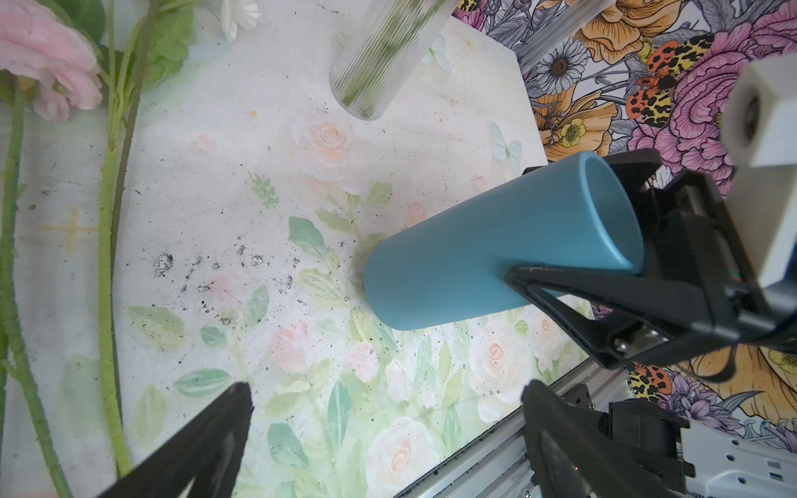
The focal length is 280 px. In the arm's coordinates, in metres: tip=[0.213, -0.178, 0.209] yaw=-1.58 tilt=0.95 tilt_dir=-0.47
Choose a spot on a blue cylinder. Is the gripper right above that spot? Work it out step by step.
Blue cylinder: pixel (557, 216)
Spot straight below the gripper: (267, 368)
Error right in the picture ≈ 0.092 m
Error up in the picture ≈ 0.077 m
Picture right, in the arm's axes = (cos(yaw), sin(yaw)) = (cos(-1.58), sin(-1.58)) = (-0.009, -1.000)
Picture up, in the arm's axes = (-sin(yaw), cos(yaw)) = (1.000, -0.009)
Move = error right · picture right + error up · picture up = 0.092 · (-0.009, -1.000) + 0.077 · (1.000, -0.009) = (0.076, -0.093) m
Goal = tip + move = (0.213, -0.178) + (0.076, -0.093) = (0.289, -0.271) m
Distance to move = √(0.076² + (-0.093)²) = 0.120 m
Lined up (within 0.02 m)? 0.120 ≥ 0.02, so no
